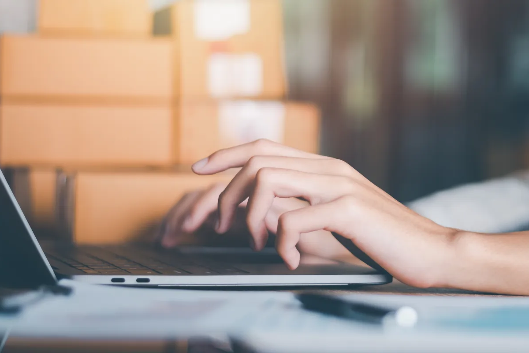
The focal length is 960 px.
Give me the direct distance from pixel (518, 286) to the black pen at (359, 310). (Unit: meters) Roughly is fine. -> 0.21
Between pixel (468, 251) and pixel (404, 254), what's the distance, in meters? Roughly is fine. -> 0.05
What depth would a depth sensor at the camera report for the black pen, in meters? Roughly is fine. -> 0.63
Depth of pixel (392, 230) from the viewer, in meters? Roughly is fine. -> 0.77
If I'm looking through this camera, how far away is pixel (404, 254), in meters? Roughly is fine. -> 0.77
Camera distance of pixel (468, 251), in meters? Roughly is fine. -> 0.78
In this picture, how far from the camera is pixel (518, 286), in meters? Roughly is fine. -> 0.79
